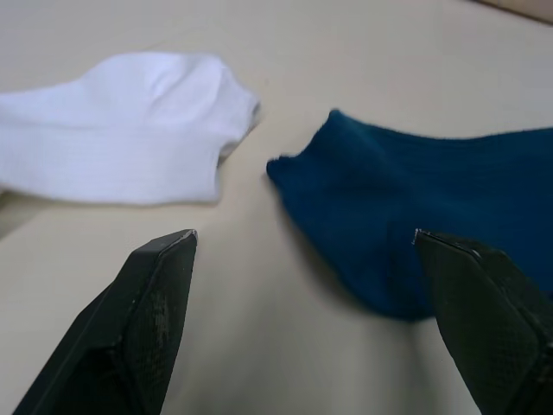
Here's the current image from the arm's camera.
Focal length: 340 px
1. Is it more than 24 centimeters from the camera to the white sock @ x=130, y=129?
no
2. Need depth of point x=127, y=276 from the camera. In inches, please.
~2.7 inches
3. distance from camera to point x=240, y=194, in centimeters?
~13.6 centimeters
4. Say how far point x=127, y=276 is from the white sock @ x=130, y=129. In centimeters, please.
~9.4 centimeters
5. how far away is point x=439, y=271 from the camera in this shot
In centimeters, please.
~8.5 centimeters
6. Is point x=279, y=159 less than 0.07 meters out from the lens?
no
